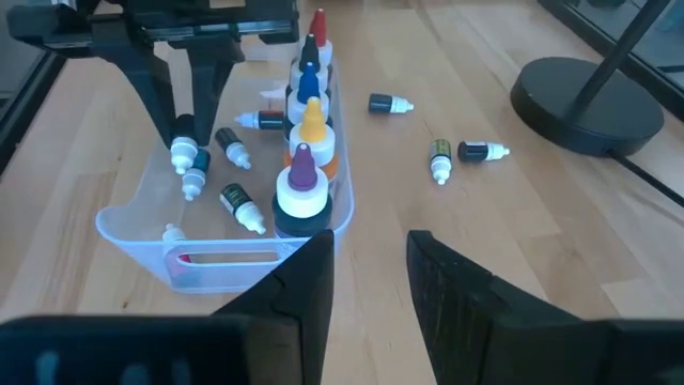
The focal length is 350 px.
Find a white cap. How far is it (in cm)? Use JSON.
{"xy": [184, 145], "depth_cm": 24.5}
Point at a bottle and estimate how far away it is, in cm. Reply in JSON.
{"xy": [229, 140], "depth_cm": 30.8}
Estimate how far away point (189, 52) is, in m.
0.240
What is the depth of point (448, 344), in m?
0.076
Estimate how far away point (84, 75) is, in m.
0.389
